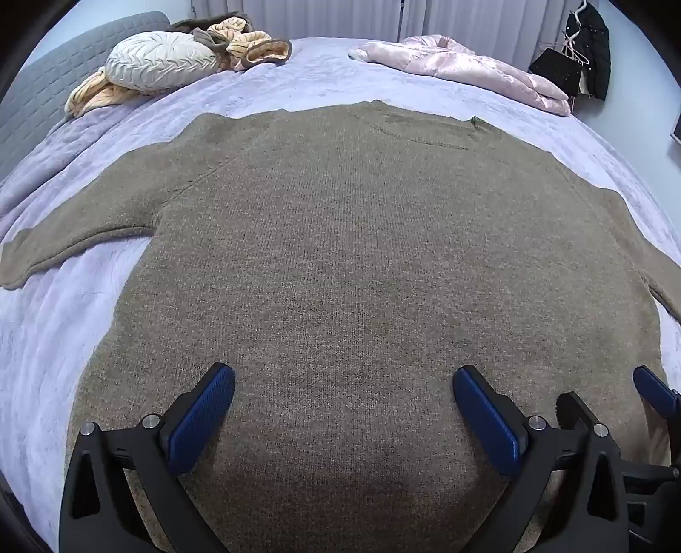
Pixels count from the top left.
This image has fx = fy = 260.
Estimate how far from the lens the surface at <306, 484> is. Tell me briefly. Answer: It's roughly 0.072 m from the lens.
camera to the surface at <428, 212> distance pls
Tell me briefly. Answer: It's roughly 0.148 m from the lens.
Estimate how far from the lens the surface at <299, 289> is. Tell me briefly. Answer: Maybe 0.116 m.
